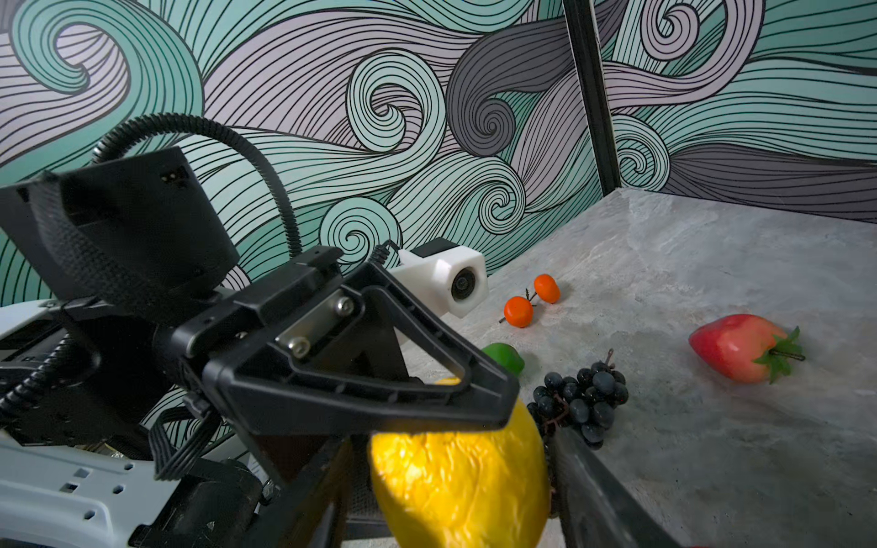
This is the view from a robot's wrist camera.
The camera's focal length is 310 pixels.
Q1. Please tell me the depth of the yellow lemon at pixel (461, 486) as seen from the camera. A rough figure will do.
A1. 8 centimeters

